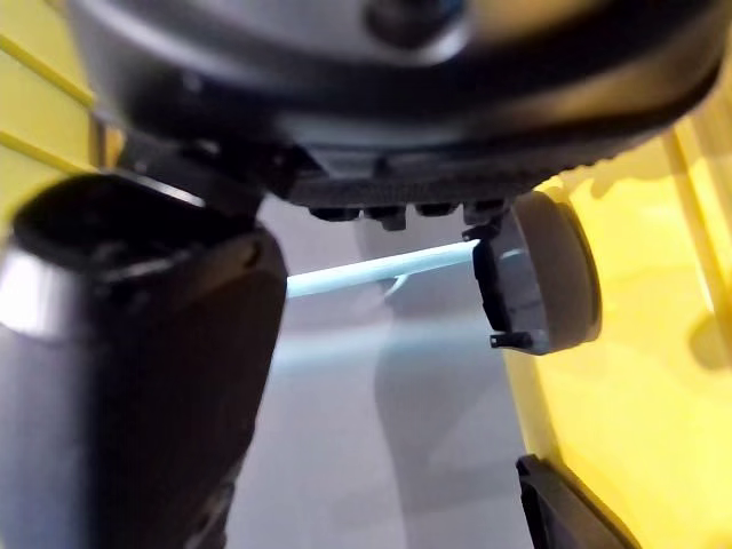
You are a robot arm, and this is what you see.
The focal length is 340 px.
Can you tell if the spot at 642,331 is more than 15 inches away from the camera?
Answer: Nope.
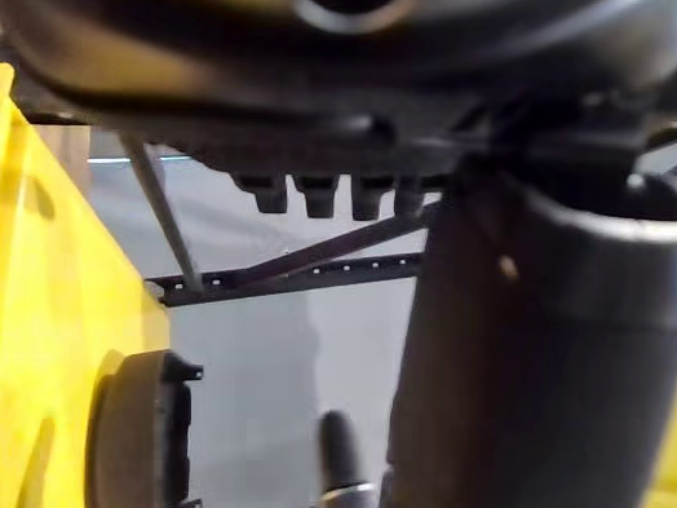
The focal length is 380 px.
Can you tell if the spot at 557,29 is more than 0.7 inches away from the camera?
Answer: Yep.
